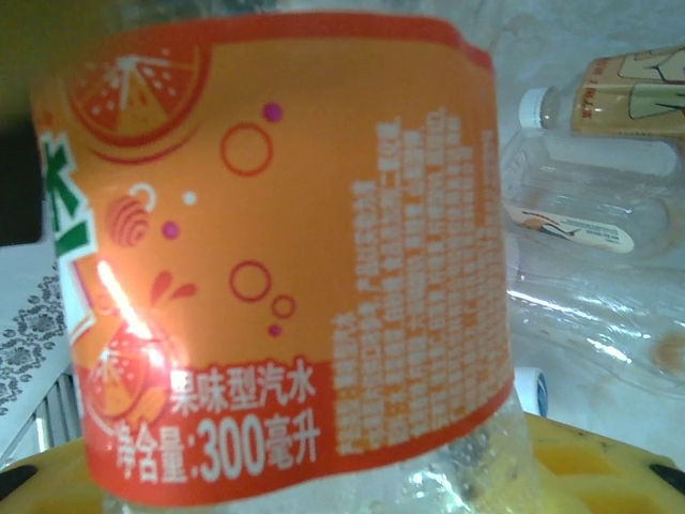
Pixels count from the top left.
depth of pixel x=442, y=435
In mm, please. 59 mm
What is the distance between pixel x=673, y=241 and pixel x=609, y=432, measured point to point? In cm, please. 12.0 cm
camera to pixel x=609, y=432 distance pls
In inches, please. 8.9 in
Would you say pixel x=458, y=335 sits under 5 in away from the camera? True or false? true
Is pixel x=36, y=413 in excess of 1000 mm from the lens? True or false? false
